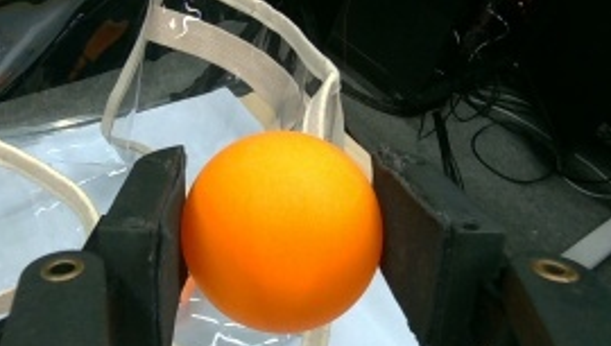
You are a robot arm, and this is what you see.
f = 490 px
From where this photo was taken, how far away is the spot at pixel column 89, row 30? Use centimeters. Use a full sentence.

The distance between the lens and the spot at pixel column 89, row 30 is 30.4 cm.

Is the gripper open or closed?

It is partly open, with its jaws closed around an orange ball.

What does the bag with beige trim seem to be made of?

Clear plastic with fabric trim

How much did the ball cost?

Can't tell from the photo

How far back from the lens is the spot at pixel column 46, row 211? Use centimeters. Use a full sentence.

The distance between the lens and the spot at pixel column 46, row 211 is 36.6 cm.

